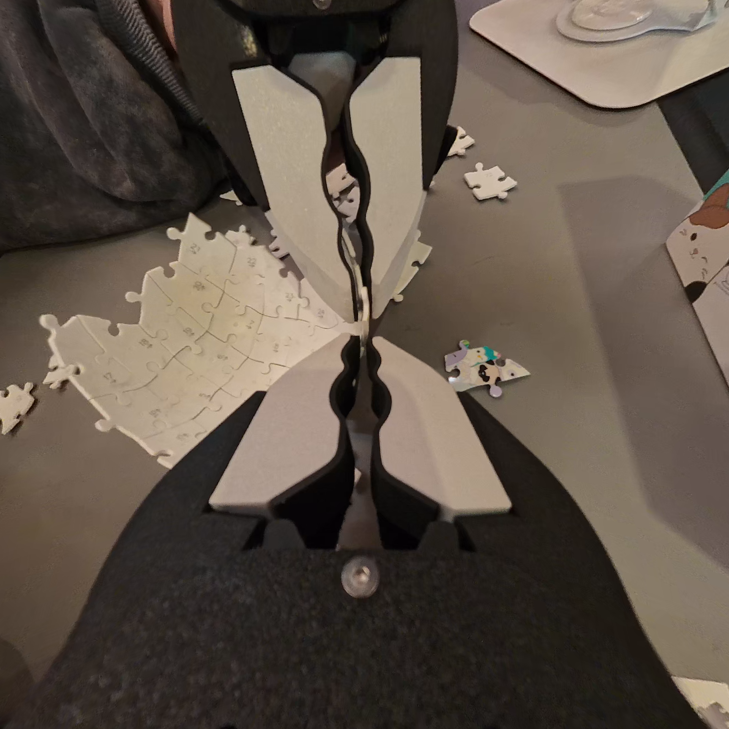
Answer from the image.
How much more remote from the camera is the point at <97, 268> than the point at <86, 557>? 10.2 cm.
Hey, which is nearer the camera, the point at <192, 453> or the point at <568, 363>? The point at <192, 453>.
The point at <637, 681> is how far from the camera? 4.2 cm.
Tell me: the point at <565, 232> or the point at <401, 161>, which is nearer the camera? The point at <401, 161>.
What is the Euclidean distance between the point at <401, 161> and the point at <568, 363>? 12.9 cm.
distance from the point at <565, 232> to the point at <97, 268>? 36.7 cm.
